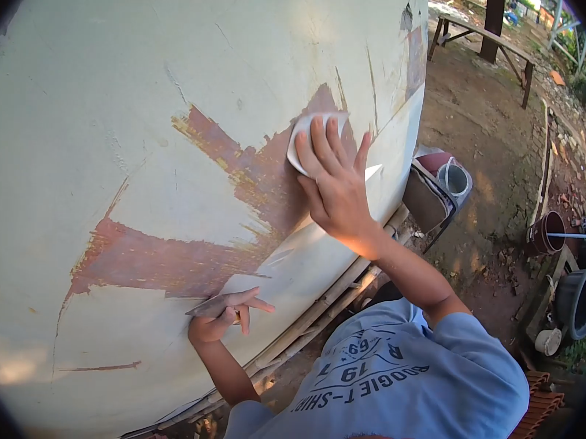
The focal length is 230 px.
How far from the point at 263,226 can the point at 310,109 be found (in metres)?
0.174

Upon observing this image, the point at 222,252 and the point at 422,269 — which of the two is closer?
the point at 222,252

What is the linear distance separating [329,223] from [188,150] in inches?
7.66

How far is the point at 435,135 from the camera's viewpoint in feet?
5.607

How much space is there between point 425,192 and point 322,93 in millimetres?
781

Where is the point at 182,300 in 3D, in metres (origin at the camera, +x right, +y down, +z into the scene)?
(-0.164, 0.122, 0.293)

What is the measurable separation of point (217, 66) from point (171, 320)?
1.148 feet

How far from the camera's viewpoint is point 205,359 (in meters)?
0.339

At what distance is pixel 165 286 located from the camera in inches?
9.64

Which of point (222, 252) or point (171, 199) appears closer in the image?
point (171, 199)

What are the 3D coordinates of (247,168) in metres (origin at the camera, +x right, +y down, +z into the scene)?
(-0.047, -0.053, 0.227)

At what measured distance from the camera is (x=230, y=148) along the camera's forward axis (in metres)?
0.194

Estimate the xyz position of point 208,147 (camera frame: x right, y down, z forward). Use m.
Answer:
(-0.072, -0.061, 0.177)

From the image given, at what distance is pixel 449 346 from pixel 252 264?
13.56 inches

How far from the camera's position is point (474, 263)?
4.311 feet

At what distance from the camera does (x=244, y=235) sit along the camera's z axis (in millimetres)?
304

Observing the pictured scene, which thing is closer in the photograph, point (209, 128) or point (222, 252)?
point (209, 128)

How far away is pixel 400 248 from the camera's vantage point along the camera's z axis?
327 millimetres

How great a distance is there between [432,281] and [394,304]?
0.293 m

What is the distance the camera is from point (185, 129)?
149mm

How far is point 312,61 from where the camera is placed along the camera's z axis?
0.185m

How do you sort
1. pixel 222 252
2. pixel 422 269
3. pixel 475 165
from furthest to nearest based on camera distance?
pixel 475 165 > pixel 422 269 > pixel 222 252

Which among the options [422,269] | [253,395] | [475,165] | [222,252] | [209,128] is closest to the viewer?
[209,128]
